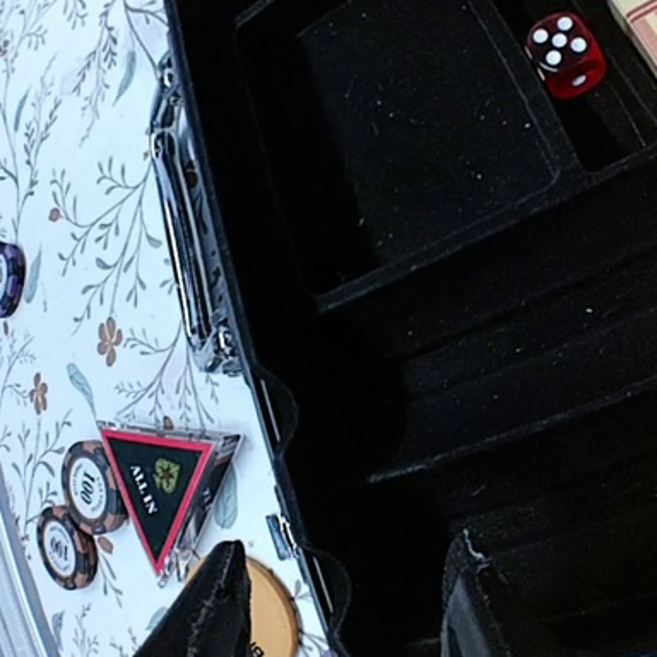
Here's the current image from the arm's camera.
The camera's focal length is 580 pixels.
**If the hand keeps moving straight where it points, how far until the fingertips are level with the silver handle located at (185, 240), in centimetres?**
about 11.8cm

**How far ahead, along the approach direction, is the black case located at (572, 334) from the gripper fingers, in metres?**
about 0.047m

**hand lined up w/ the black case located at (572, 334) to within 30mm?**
no

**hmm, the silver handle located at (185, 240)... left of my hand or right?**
left

